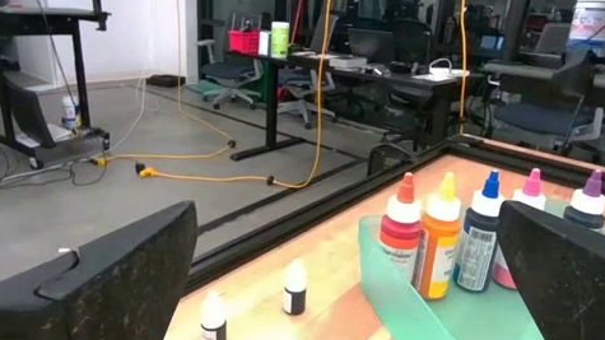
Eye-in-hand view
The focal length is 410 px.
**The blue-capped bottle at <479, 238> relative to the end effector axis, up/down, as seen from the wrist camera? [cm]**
down by 14.8 cm

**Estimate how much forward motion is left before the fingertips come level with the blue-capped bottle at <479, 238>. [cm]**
approx. 22.7 cm

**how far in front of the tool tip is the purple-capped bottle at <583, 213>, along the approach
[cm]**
approx. 24.9 cm

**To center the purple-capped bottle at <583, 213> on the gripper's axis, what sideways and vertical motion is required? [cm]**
right by 24.5 cm / down by 13.4 cm

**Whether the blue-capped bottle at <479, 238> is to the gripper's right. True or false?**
true

